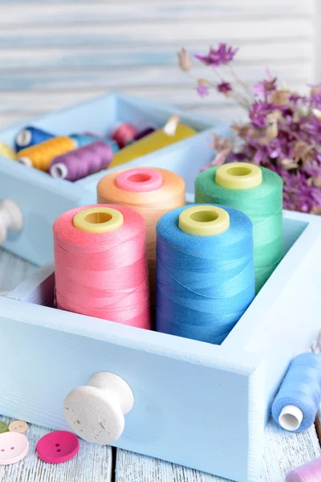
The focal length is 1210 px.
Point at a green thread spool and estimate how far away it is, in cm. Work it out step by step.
Pixel: (253, 204)
Opposite edges: (225, 164), (280, 260)
Size in pixels = √((280 − 225)² + (260 − 164)²) = 111 px
Actual size ≈ 7.5 cm
Depth = focal length × actual size / size in pixels = 1210 × 7.5 / 111 = 81.8 cm
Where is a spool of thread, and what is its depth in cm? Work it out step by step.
Pixel: (204, 271)
Opposite edges: (197, 338), (210, 205)
Size in pixels = √((210 − 197)² + (338 − 205)²) = 134 px
Actual size ≈ 8.4 cm
Depth = focal length × actual size / size in pixels = 1210 × 8.4 / 134 = 75.9 cm
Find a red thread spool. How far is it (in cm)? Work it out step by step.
Pixel: (103, 263)
Opposite edges: (85, 207), (122, 323)
Size in pixels = √((122 − 85)² + (323 − 207)²) = 122 px
Actual size ≈ 7.7 cm
Depth = focal length × actual size / size in pixels = 1210 × 7.7 / 122 = 76.4 cm
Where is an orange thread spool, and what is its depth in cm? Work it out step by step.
Pixel: (144, 200)
Opposite edges: (134, 168), (153, 301)
Size in pixels = √((153 − 134)² + (301 − 168)²) = 134 px
Actual size ≈ 9.1 cm
Depth = focal length × actual size / size in pixels = 1210 × 9.1 / 134 = 82.2 cm
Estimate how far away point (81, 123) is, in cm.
121.7
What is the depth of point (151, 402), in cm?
74.5
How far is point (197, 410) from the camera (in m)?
0.730
